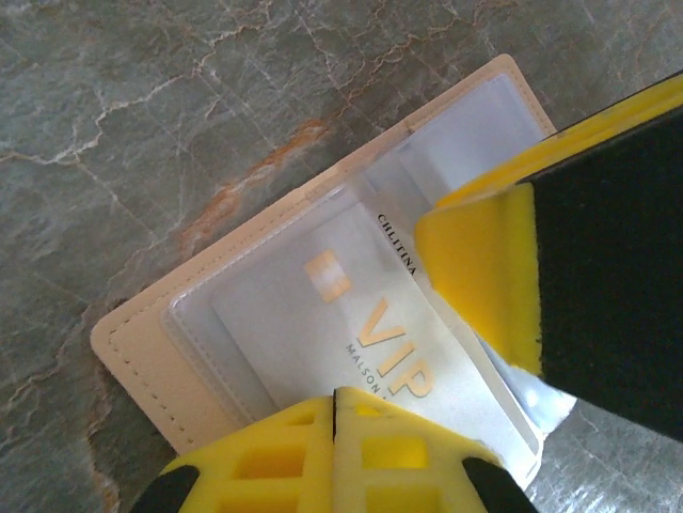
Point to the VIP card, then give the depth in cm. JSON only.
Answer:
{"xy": [352, 322], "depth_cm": 10.4}

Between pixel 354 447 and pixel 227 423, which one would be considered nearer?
pixel 354 447

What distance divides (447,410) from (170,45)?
116 millimetres

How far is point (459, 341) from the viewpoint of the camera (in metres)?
0.116

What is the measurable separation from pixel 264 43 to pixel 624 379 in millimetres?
110

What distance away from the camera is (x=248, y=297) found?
9.6cm

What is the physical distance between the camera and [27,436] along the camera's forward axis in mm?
77

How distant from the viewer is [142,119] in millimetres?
95

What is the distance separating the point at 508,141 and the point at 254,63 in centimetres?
8.9

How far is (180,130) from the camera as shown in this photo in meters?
0.098

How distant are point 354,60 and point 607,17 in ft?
0.510

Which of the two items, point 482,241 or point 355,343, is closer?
point 482,241

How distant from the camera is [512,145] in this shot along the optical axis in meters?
0.145

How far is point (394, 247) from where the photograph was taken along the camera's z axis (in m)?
0.113

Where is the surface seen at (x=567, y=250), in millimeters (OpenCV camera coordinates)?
(35, -1, 63)

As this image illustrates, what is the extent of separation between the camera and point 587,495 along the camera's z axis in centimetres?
14.3

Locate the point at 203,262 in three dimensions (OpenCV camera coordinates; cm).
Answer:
(-3.0, 0.1, 9.6)
